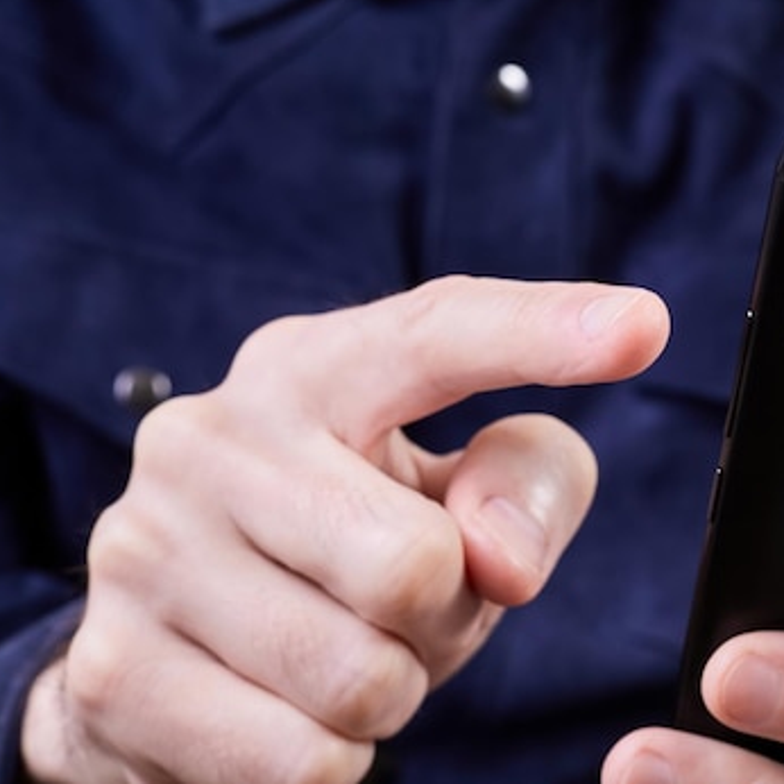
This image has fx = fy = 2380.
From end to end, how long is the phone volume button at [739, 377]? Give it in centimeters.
2.0cm.
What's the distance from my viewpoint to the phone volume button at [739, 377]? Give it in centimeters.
36.4cm.
